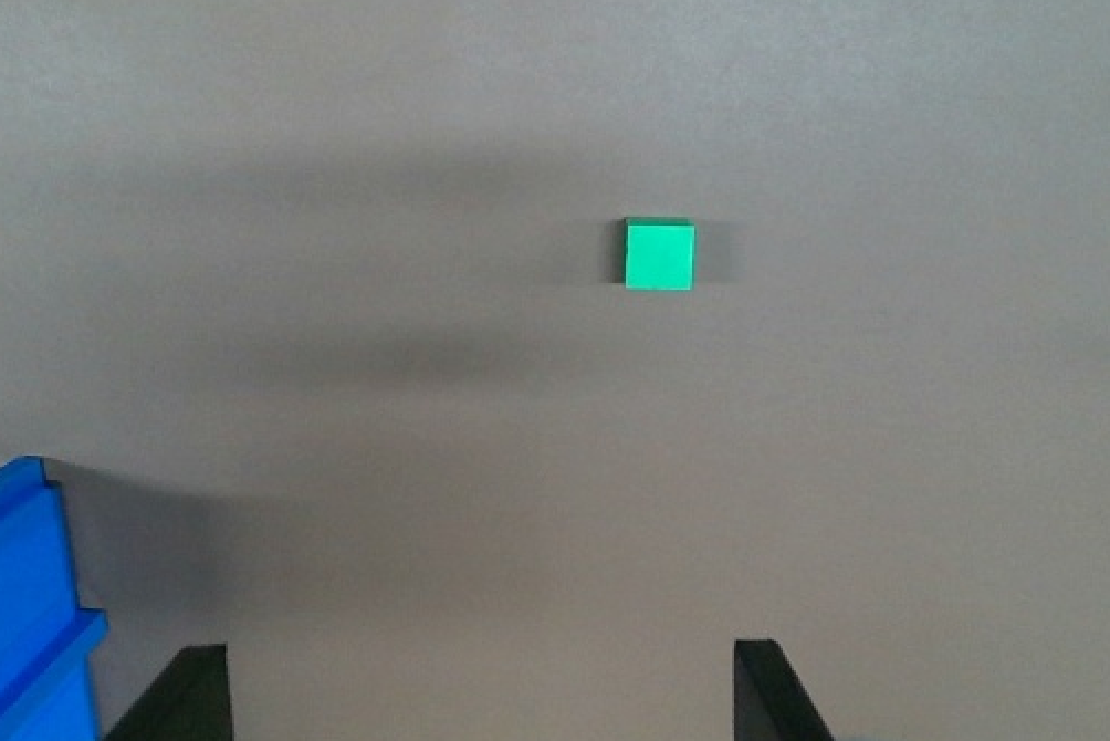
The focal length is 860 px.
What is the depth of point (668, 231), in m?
0.46
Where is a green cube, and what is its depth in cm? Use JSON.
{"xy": [660, 244], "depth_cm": 46.0}
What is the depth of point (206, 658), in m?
0.14
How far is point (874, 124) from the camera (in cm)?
46.1
